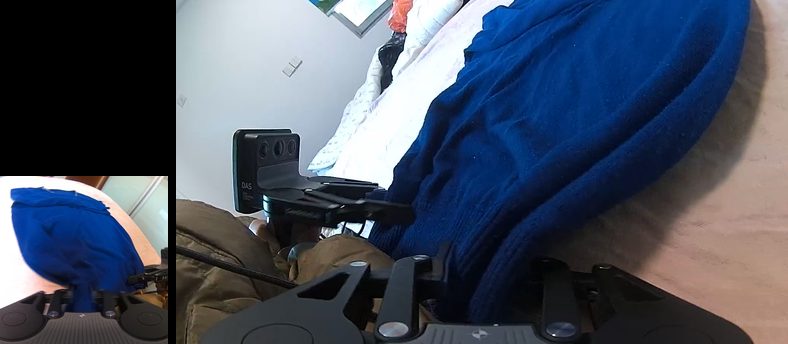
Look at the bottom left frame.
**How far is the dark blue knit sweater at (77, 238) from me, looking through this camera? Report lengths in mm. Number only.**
224

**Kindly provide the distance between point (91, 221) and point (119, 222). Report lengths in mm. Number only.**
214

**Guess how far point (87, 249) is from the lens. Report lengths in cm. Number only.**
21.4

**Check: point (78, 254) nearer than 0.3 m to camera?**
Yep.

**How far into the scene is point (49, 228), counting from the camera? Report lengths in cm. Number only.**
19.6

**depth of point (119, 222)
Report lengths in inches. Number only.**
16.9

